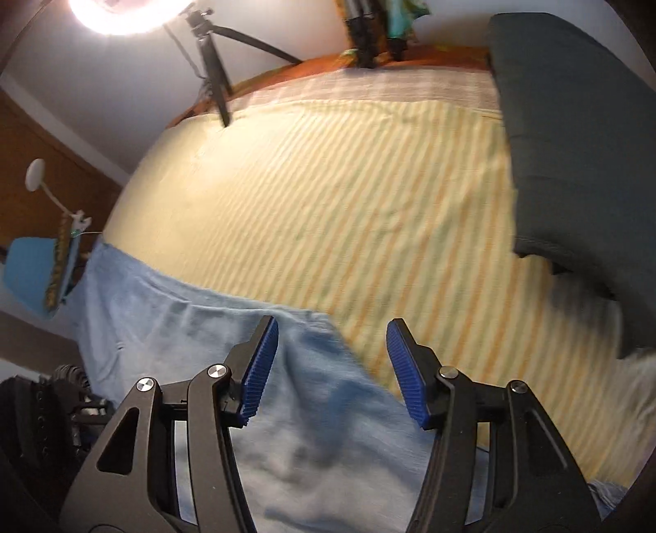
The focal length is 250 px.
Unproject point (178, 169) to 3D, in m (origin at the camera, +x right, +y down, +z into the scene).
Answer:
(-0.249, -0.157, 0.345)

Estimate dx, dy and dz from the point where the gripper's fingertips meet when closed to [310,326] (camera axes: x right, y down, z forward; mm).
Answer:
(-12, -1, 11)

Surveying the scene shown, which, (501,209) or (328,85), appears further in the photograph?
(328,85)

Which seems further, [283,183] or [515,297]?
[283,183]

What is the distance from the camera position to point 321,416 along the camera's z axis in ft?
0.384

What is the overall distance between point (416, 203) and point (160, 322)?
9.89 inches

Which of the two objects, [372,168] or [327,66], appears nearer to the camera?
[372,168]

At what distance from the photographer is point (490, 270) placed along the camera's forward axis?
0.116 metres

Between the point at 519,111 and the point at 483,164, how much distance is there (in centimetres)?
4.6

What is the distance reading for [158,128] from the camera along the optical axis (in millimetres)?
472

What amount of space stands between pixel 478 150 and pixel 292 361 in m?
0.179

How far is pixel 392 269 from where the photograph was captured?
0.142 meters

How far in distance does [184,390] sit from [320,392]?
7.4 cm

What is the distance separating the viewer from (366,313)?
0.138 m

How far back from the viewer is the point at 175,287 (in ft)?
0.714

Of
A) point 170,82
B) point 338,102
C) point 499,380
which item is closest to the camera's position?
point 499,380

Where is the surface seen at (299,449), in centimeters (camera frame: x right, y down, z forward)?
(-1.7, 10.3, 11.3)

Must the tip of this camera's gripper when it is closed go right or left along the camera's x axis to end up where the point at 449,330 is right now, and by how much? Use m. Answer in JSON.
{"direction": "right", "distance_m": 0.060}

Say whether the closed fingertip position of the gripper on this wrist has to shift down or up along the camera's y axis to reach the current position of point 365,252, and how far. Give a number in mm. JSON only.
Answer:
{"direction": "up", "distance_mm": 43}

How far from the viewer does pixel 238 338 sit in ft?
0.520

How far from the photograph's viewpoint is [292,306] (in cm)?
16.1

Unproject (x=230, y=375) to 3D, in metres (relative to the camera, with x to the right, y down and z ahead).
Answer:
(-0.032, 0.036, 0.072)

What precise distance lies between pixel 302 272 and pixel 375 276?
5.0cm

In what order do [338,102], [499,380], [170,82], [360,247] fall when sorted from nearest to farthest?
[499,380] < [360,247] < [338,102] < [170,82]

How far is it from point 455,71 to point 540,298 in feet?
0.767

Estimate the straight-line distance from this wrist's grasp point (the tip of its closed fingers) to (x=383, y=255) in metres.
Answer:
0.054

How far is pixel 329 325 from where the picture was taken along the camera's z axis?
13.9 centimetres
